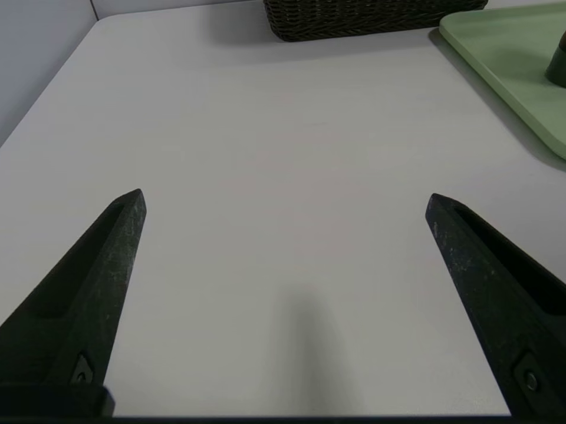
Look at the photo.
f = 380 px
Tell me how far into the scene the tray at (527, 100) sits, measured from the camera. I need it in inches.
12.5 inches.
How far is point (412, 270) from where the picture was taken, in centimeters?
20.8 centimeters.
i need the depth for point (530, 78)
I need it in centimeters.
34.3 centimeters.
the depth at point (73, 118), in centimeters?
34.1 centimeters.
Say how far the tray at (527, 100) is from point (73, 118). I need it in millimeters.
391 millimeters.
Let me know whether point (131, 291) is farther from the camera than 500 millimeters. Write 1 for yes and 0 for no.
0
